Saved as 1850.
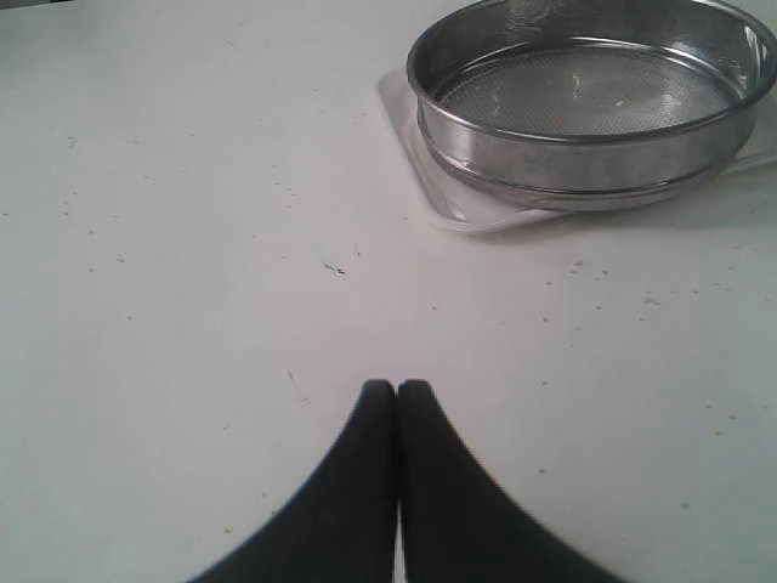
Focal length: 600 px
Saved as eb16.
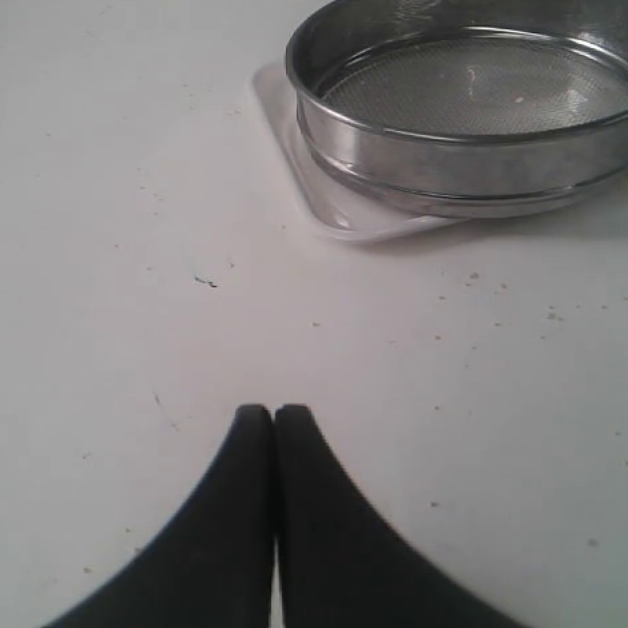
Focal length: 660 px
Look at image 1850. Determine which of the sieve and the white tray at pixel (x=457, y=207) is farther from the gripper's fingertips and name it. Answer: sieve
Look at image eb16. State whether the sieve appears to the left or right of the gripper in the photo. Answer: right
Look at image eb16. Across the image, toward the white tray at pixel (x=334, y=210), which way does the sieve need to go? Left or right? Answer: left
